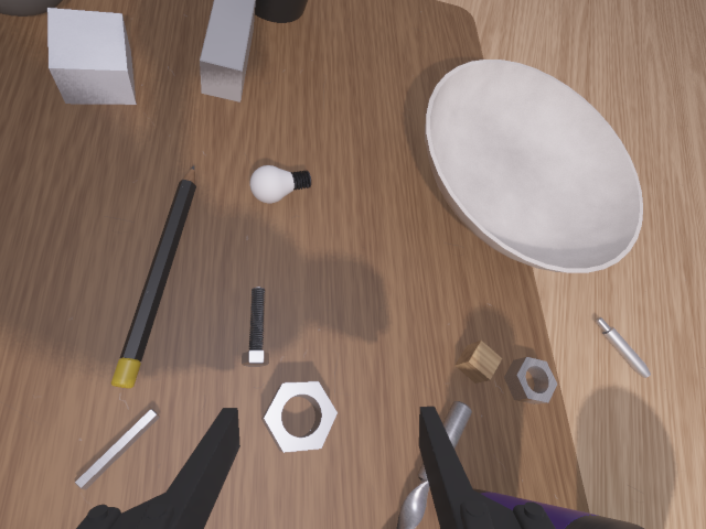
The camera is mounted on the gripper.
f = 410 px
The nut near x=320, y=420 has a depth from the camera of 20.8 cm.
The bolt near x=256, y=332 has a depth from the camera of 22.0 cm.
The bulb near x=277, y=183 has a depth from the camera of 24.5 cm.
